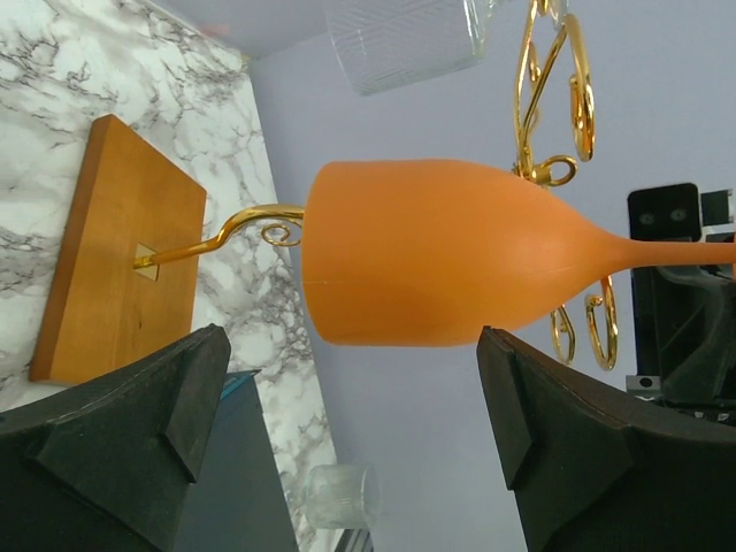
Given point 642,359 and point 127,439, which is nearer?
point 127,439

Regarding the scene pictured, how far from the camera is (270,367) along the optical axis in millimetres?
566

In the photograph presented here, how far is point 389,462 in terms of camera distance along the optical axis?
0.716 meters

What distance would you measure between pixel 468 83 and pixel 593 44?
0.154 metres

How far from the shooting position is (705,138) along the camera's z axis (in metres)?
0.524

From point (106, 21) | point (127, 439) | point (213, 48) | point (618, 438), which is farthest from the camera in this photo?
point (213, 48)

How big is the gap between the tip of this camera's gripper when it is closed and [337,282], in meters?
0.025

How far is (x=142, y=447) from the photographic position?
95mm

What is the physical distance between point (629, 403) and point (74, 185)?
1.263ft

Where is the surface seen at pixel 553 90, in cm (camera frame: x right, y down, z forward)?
(23.0, -24.2, 56.6)

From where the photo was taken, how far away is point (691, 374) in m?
0.211

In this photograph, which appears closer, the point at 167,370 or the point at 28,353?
the point at 167,370

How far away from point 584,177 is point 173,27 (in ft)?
1.693

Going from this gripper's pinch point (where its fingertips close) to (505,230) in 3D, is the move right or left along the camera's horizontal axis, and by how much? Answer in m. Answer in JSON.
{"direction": "right", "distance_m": 0.054}

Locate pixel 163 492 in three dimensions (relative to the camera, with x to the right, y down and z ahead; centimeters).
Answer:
(-4.9, 4.9, 10.4)

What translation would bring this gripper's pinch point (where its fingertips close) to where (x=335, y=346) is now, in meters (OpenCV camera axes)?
(-0.050, 0.082, 0.552)

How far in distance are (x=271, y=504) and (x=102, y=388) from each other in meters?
0.402

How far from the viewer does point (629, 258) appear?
16.3cm

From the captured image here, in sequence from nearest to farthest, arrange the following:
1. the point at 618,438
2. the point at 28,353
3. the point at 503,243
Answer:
the point at 618,438 → the point at 503,243 → the point at 28,353

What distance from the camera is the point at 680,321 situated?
0.803 ft

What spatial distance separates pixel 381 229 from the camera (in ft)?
0.530

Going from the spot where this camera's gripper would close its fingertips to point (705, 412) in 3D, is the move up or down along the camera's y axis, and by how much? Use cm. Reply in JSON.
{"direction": "down", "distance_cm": 4.8}

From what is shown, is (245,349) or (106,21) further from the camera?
(245,349)

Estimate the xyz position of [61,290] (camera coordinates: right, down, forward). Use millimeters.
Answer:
(-210, 6, 301)

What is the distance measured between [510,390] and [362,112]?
0.582 m

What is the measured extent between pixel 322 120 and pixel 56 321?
0.460 metres

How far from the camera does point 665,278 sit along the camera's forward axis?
259mm
